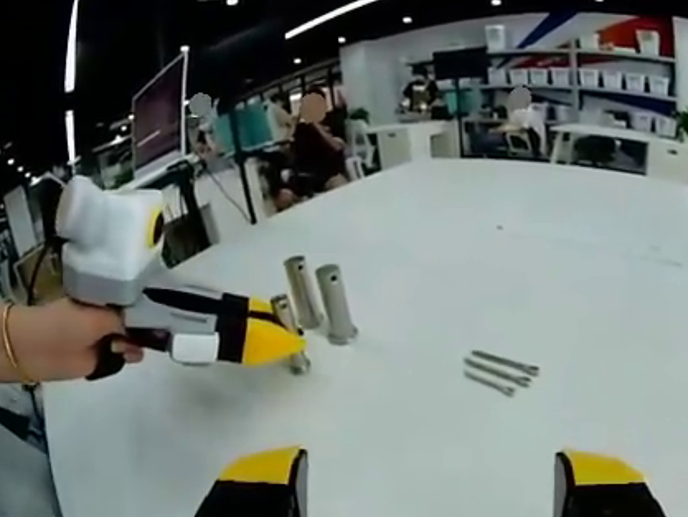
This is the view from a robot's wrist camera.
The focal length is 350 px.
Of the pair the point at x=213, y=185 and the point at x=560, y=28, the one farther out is the point at x=560, y=28.
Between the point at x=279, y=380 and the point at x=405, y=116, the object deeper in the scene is the point at x=405, y=116.
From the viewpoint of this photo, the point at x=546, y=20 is 3.8 m away.
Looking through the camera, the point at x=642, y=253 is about 0.3 m away.
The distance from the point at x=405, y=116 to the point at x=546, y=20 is 2.9 m.
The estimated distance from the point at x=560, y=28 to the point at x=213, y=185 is 5.3 m.
